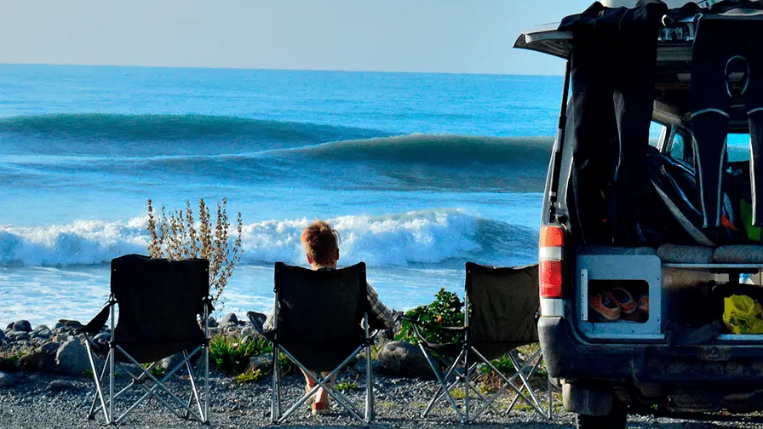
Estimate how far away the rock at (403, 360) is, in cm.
1573.4
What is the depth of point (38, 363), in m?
15.133
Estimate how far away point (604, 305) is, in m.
9.695
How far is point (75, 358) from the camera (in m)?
15.195
